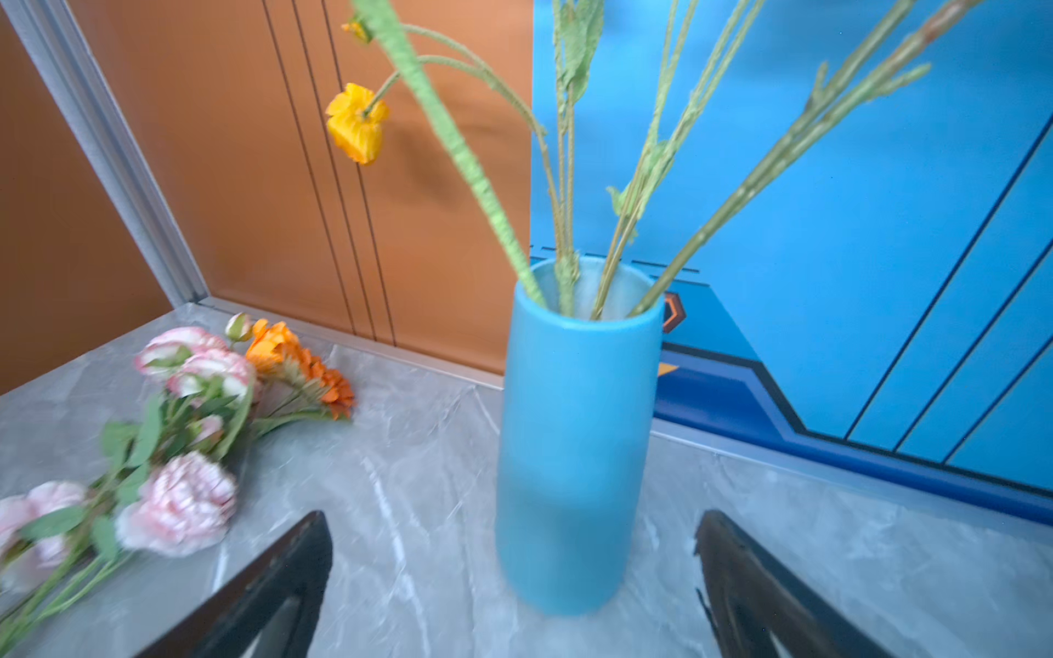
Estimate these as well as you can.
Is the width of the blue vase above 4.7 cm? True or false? True.
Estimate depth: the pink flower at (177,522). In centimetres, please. 27.0 cm.
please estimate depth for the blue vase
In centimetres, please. 15.8 cm.
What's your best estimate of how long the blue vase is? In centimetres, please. 22.1 cm.
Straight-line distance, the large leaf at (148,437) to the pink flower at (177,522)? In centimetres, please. 7.2 cm.
